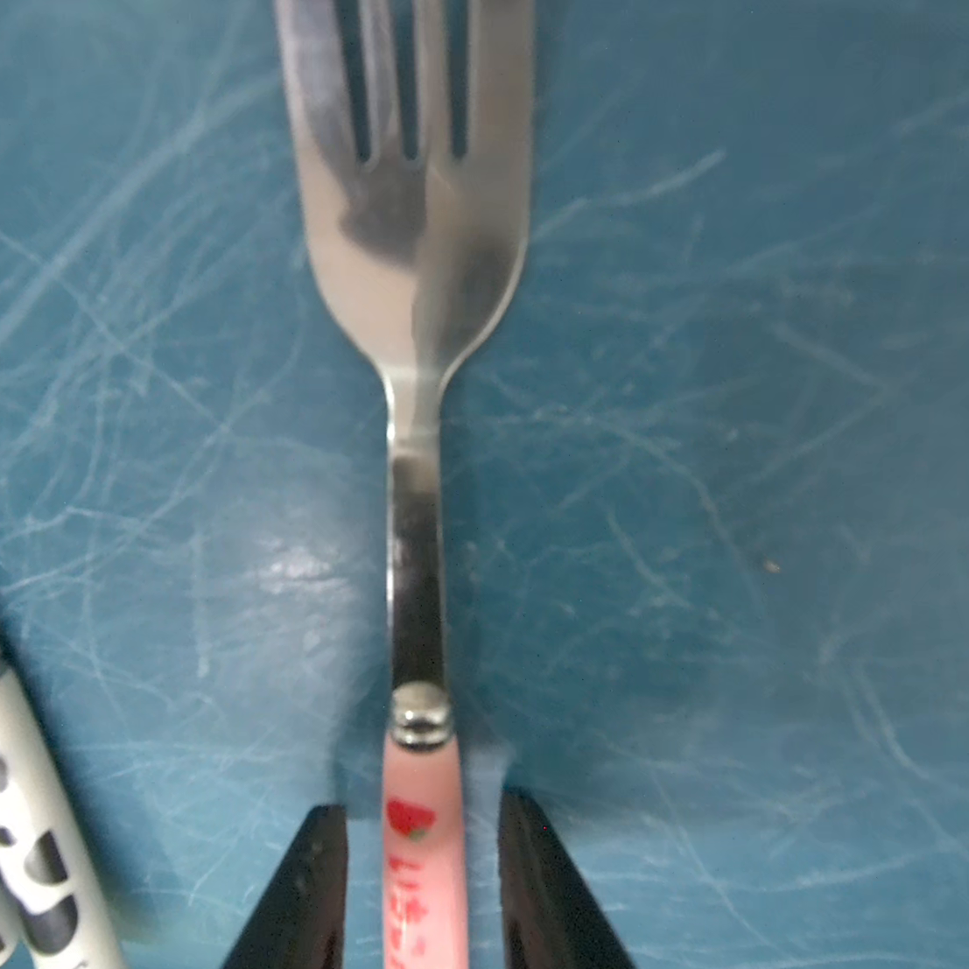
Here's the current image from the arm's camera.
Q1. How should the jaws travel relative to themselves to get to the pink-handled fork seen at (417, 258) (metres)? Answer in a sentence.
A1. Move the gripper 0.000 m left, 0.081 m up and 0.009 m forward.

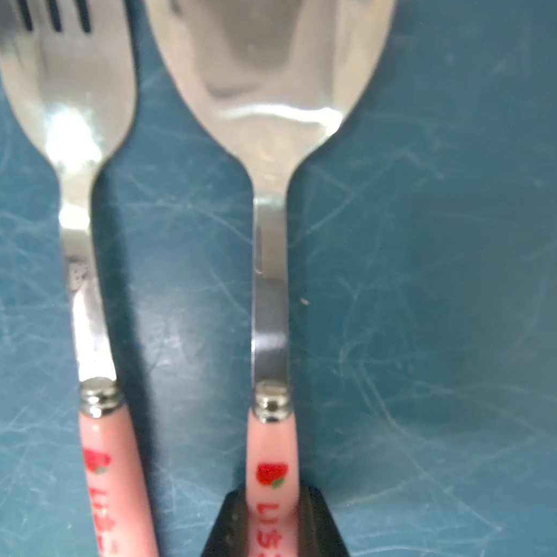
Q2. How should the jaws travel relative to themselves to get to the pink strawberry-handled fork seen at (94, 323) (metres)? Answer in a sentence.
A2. Move the gripper 0.039 m left, 0.049 m up and 0.006 m forward.

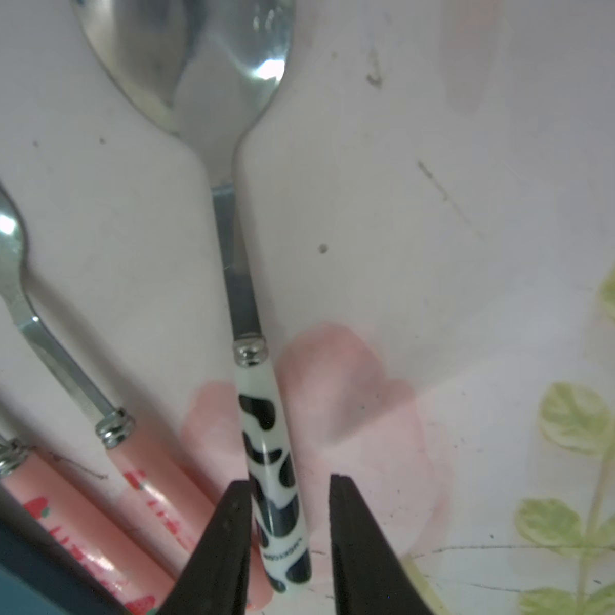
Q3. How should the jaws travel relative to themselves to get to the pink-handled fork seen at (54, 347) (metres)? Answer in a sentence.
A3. Move the gripper 0.062 m left, 0.037 m up and 0.013 m forward.

